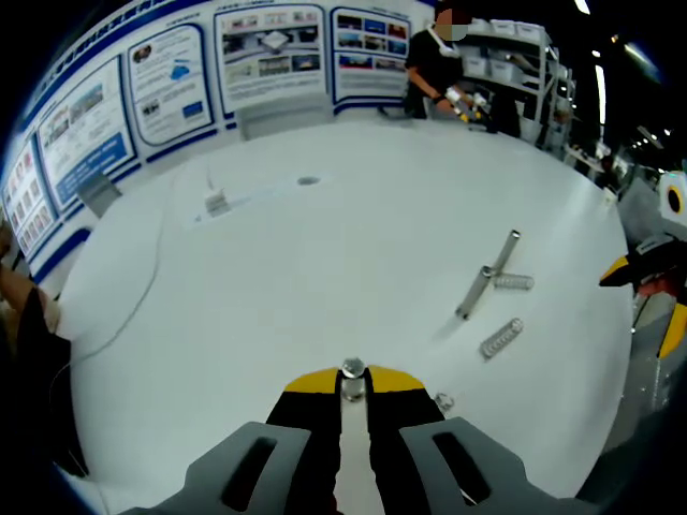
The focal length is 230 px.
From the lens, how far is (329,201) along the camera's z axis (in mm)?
338

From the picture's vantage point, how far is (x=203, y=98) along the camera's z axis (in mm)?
1183

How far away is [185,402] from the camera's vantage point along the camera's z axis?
0.13 m

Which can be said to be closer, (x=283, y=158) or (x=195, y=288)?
(x=195, y=288)

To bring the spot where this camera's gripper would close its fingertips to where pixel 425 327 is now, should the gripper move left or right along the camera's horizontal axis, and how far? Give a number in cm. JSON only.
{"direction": "right", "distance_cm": 6.4}

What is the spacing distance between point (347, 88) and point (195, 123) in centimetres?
140.8

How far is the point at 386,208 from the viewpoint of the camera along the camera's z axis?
320 millimetres

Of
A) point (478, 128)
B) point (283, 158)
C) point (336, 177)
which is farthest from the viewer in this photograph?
point (478, 128)

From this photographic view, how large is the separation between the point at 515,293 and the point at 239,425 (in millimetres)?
289

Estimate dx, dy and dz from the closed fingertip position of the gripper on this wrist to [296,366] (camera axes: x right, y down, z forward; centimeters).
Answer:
(-4.3, 2.2, 4.5)

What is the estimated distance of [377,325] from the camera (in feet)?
0.61

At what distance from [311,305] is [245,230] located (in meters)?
0.17

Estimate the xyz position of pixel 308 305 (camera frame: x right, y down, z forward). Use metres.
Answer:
(-0.035, 0.039, 0.204)

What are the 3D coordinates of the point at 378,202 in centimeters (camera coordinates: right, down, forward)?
(4.7, -9.1, 33.4)

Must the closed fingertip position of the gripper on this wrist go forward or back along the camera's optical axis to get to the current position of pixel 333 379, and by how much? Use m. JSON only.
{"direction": "back", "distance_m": 0.023}

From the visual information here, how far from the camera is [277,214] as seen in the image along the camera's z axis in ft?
1.04

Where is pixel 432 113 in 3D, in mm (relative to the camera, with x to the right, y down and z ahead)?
(505, -891, 1080)

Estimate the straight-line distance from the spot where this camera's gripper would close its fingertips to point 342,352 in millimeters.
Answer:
56

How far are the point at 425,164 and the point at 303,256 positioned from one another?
0.38 meters

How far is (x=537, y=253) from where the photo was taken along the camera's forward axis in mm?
245

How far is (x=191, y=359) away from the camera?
15.7 centimetres

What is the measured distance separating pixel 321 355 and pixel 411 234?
0.18 m

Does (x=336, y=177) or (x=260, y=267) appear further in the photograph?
(x=336, y=177)

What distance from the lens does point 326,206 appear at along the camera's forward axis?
12.90 inches

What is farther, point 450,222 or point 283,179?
point 283,179

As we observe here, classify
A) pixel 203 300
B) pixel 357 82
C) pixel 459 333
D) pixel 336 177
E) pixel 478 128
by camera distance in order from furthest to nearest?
pixel 357 82 > pixel 478 128 > pixel 336 177 > pixel 203 300 > pixel 459 333

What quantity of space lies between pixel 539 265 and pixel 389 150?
45.2cm
